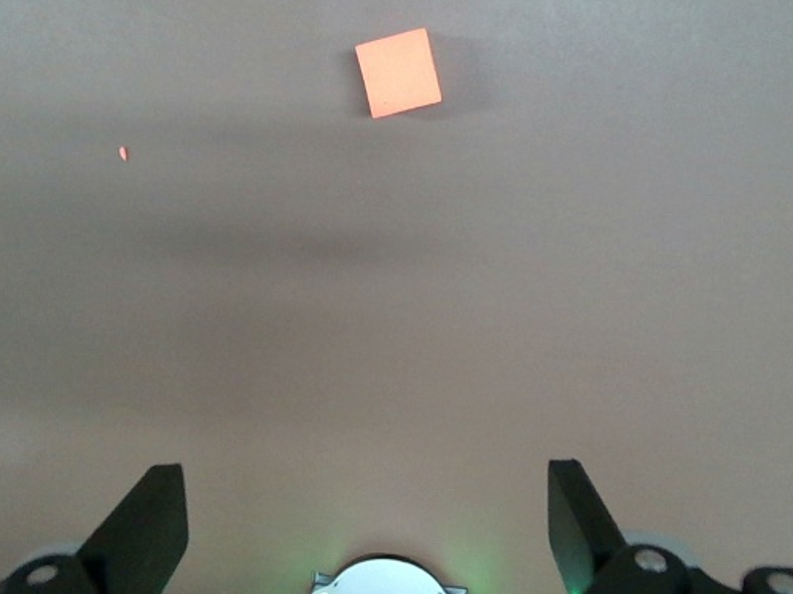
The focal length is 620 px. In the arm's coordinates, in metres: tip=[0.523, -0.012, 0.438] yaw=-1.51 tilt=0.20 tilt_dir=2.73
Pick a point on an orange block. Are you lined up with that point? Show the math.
Orange block: at (398, 72)
Spot straight below the gripper: (434, 174)
Gap right in the image: about -0.027 m
Gap up in the image: about 0.095 m
Image right, in the arm's axes = (cos(yaw), sin(yaw)) = (cos(-1.51), sin(-1.51)) = (0.061, -0.998)
Image up, in the arm's axes = (-sin(yaw), cos(yaw)) = (0.998, 0.061)
Move = gap right * image right + gap up * image up = -0.027 * (0.061, -0.998) + 0.095 * (0.998, 0.061) = (0.093, 0.033) m
Target = tip + move = (0.523, -0.012) + (0.093, 0.033) = (0.616, 0.021) m
Length of the move = sqrt(0.093^2 + 0.033^2) = 0.099 m
Lined up (within 0.02 m)? 0.099 >= 0.02, so no
